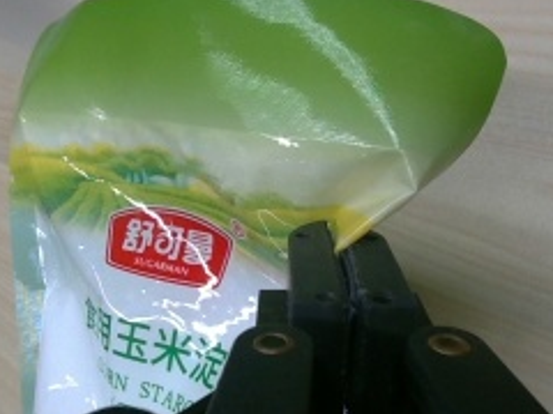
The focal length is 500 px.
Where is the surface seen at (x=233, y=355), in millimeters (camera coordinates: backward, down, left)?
(-69, 21, 6)

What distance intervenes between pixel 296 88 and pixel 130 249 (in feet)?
0.189

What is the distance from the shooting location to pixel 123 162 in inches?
5.14

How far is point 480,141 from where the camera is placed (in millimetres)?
164

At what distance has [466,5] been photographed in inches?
7.14

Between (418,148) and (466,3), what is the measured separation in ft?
0.373

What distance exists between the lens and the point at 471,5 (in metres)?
0.180

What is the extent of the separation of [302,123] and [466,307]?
0.278ft

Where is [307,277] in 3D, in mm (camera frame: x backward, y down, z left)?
(-87, 12, -6)

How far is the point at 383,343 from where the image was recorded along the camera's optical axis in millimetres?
77

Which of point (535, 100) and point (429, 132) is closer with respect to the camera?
point (429, 132)

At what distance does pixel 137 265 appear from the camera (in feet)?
0.412

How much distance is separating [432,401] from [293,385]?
0.057 feet

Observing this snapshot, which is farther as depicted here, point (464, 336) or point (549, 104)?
point (549, 104)

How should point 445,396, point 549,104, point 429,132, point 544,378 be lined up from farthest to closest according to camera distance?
point 549,104
point 544,378
point 429,132
point 445,396

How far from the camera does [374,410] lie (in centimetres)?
7.8

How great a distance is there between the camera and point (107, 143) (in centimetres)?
13.3

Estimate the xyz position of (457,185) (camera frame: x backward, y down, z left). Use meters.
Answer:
(-0.164, -0.007, -0.060)

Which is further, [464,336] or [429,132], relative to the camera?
[429,132]

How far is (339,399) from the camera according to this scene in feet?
0.266

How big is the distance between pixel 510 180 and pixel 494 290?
1.39 inches

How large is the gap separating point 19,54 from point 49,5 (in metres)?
0.036

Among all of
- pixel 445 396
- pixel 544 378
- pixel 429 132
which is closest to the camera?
pixel 445 396
